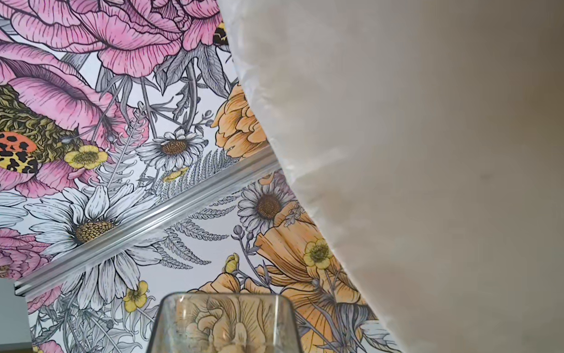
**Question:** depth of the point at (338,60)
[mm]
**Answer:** Looks like 196 millimeters.

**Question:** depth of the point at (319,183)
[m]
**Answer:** Roughly 0.205 meters.

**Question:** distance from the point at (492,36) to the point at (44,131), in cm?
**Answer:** I'd say 47.0 centimeters.

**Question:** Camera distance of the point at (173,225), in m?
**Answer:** It's 0.654 meters away.

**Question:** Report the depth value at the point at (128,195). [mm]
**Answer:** It's about 576 millimeters away.

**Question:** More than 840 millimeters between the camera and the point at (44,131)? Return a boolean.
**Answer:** false

